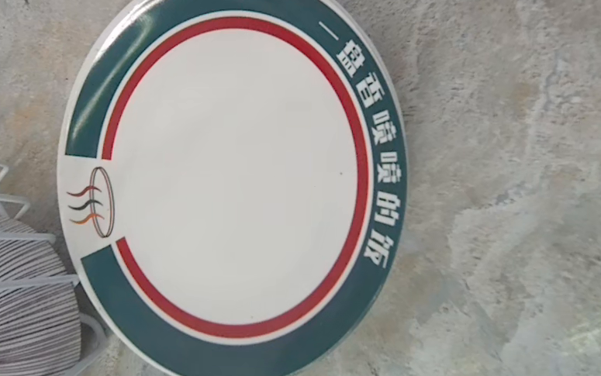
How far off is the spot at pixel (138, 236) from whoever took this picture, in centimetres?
25.7cm from the camera.
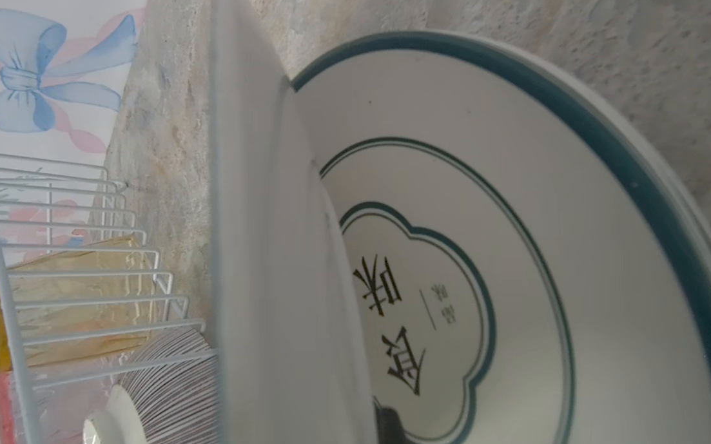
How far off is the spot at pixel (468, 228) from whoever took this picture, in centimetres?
11.6cm from the camera.
